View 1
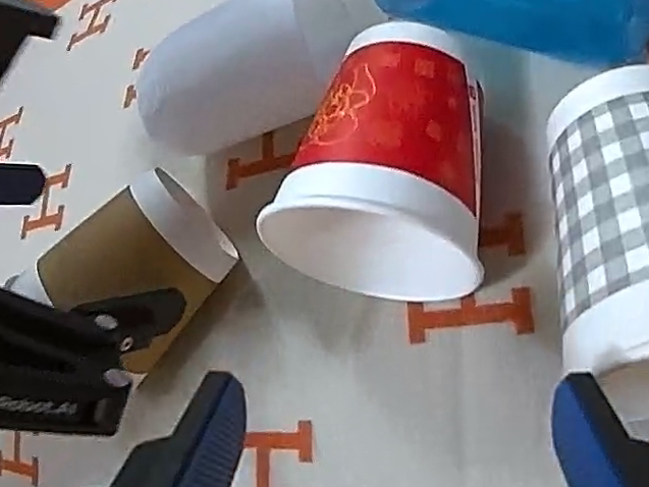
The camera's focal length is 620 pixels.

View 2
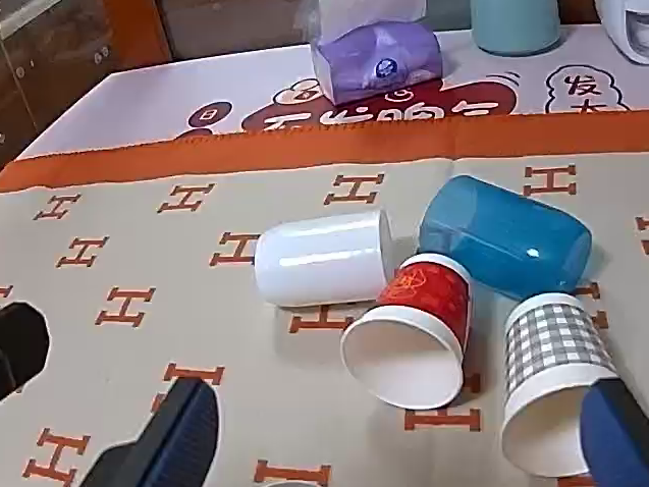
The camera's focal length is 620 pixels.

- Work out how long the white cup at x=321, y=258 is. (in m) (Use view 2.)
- 0.098 m
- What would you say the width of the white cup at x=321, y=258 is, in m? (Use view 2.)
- 0.060 m
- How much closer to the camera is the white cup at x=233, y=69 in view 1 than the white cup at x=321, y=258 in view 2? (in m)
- 0.179 m
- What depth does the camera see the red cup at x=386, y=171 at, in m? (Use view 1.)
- 0.172 m
